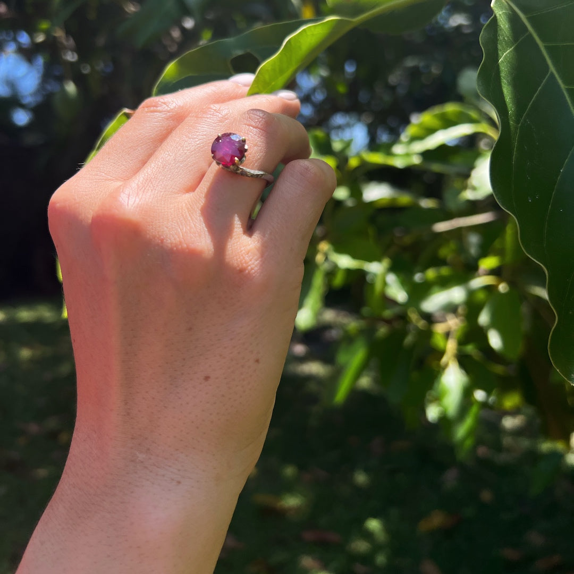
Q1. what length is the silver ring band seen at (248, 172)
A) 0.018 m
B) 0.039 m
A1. A) 0.018 m

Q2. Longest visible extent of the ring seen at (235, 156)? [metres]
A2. 0.020 m

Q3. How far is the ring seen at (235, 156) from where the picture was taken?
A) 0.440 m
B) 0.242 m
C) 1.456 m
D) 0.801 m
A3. B) 0.242 m

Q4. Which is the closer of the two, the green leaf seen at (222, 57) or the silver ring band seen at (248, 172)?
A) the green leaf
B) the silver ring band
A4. B) the silver ring band

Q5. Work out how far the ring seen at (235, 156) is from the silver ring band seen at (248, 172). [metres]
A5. 0.006 m

